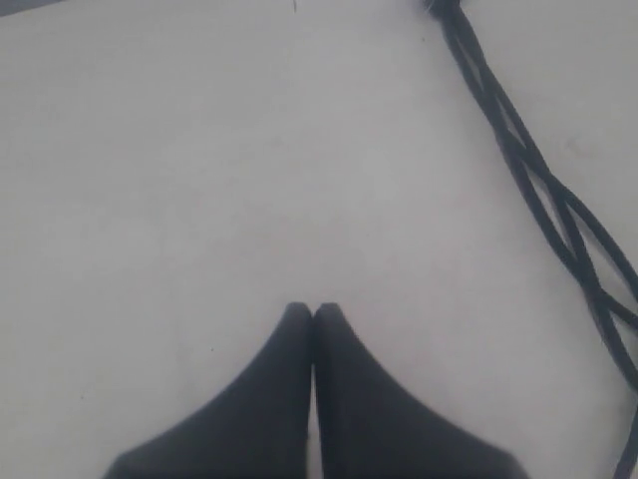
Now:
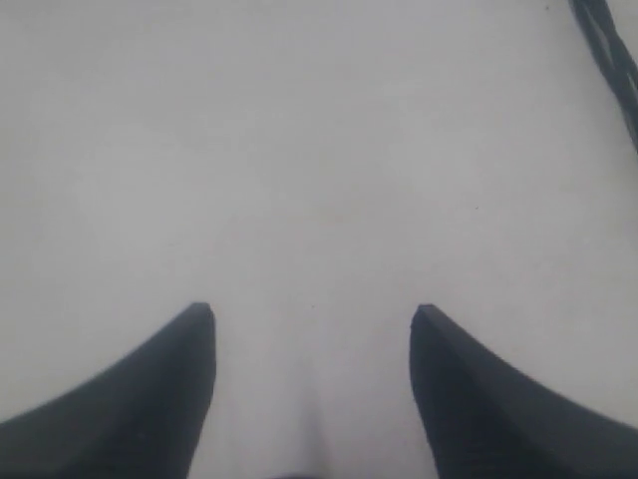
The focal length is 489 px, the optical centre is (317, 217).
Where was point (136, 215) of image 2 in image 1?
[30, 268]
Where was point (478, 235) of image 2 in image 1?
[371, 258]
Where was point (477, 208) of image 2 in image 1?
[369, 232]
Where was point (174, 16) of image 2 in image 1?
[66, 61]
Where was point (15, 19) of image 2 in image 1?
out of view
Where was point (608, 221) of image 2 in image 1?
[486, 235]
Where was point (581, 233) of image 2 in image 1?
[463, 248]
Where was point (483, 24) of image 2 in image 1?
[368, 56]
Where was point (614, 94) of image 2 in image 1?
[486, 116]
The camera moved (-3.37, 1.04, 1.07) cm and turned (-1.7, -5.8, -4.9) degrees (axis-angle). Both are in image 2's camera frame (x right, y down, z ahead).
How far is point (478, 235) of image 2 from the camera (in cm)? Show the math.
Match in image 1: (371, 258)
Lens distortion: small
With the camera's turn undone = (371, 258) rotated by (1.7, 5.8, 4.9) degrees = (418, 251)
Parallax in x = 418 - 478 = -60 px
Pixels from centre = 418 - 317 = 101 px
Depth = (focal length * move right - pixels from centre * move ahead) / parallax = (489 * (-3.37) - 101 * 1.07) / (-60) = (-1647.93 - 108.07) / (-60) = -1756 / (-60) = 29.3 cm
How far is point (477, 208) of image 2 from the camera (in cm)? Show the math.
Match in image 1: (369, 232)
Lens distortion: small
With the camera's turn undone = (369, 232) rotated by (1.7, 5.8, 4.9) degrees = (419, 224)
Parallax in x = 419 - 477 = -58 px
Pixels from centre = 419 - 317 = 102 px
Depth = (focal length * move right - pixels from centre * move ahead) / parallax = (489 * (-3.37) - 102 * 1.07) / (-58) = (-1647.93 - 109.14) / (-58) = -1757.07 / (-58) = 30.3 cm
